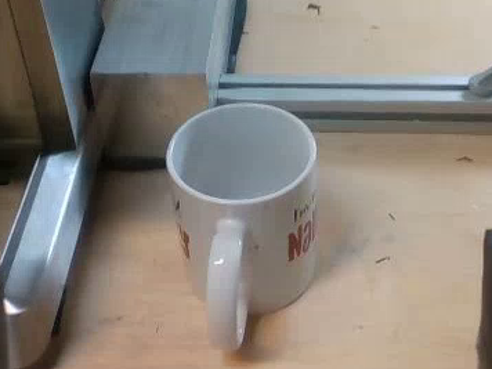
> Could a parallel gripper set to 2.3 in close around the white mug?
nope
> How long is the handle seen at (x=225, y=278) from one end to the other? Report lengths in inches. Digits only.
2.6
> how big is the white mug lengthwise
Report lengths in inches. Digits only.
4.7
